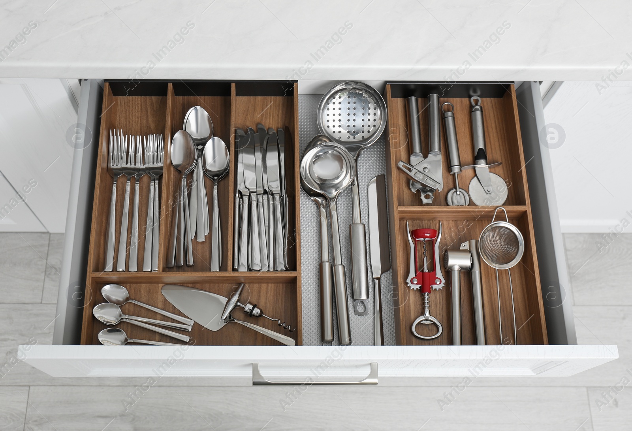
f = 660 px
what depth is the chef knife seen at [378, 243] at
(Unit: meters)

0.998 meters

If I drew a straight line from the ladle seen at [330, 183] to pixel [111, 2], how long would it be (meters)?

0.404 meters

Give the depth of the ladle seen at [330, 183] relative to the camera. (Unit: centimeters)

101.3 centimeters

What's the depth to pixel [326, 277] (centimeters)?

95.9 centimeters

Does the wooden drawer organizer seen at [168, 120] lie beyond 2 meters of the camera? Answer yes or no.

no

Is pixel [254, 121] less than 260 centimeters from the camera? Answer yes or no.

yes

